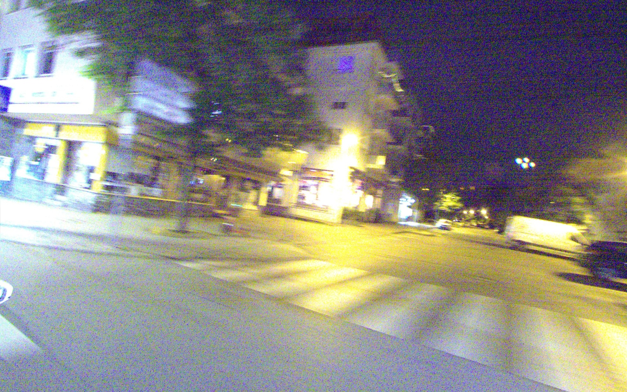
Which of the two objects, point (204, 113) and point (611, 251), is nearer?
point (204, 113)

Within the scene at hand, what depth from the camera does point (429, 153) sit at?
31206 mm

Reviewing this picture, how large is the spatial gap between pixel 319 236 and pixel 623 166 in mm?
32871

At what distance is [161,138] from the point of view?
423 inches

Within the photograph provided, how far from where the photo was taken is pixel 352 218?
25.1 metres

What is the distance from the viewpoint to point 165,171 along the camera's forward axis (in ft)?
47.6

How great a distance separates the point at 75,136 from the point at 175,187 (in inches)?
165

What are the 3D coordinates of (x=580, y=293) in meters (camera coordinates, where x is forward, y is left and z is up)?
(9.29, -7.65, -2.46)

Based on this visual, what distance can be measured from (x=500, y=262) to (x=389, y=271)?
8.47 metres

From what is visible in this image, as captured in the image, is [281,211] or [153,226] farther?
[281,211]

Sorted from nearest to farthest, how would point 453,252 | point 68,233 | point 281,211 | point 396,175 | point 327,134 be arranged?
point 68,233 < point 327,134 < point 453,252 < point 281,211 < point 396,175

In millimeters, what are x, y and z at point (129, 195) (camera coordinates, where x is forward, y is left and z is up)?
(13056, 7521, 377)

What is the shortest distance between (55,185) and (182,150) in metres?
5.07

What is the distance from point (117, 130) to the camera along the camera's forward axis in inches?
438

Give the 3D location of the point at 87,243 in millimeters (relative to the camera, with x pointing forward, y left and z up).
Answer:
(6911, 4873, -798)

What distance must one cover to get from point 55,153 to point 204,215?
26.3ft

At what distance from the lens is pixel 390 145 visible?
1292 inches

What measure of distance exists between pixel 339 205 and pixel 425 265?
14.9 metres

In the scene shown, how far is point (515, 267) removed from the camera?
13.4 m

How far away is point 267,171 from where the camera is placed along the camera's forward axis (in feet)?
63.6

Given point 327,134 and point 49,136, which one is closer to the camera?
point 327,134

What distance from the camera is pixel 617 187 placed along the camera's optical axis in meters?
31.3

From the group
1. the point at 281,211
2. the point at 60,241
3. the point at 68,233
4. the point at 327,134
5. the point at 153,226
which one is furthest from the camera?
the point at 281,211
